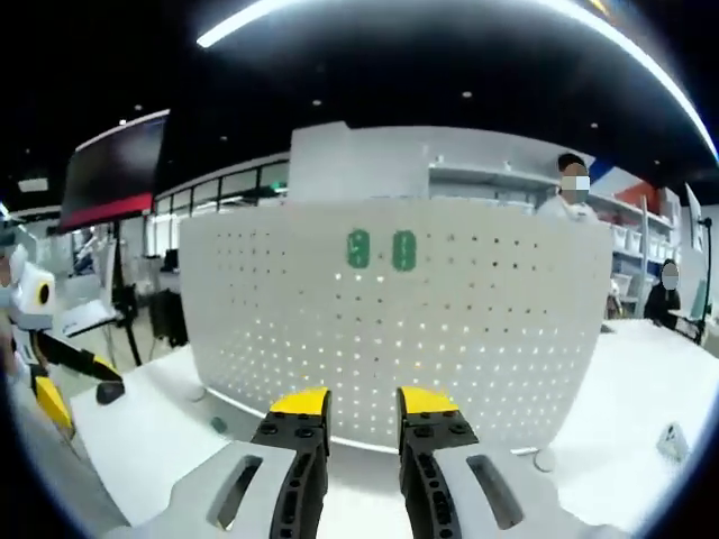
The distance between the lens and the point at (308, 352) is 31.2 centimeters.
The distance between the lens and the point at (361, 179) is 276.0 centimeters.
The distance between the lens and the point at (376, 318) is 27.9 centimeters.
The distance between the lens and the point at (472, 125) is 226.6 centimeters.
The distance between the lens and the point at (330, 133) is 261.6 centimeters.
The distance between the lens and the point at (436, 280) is 25.5 centimeters.
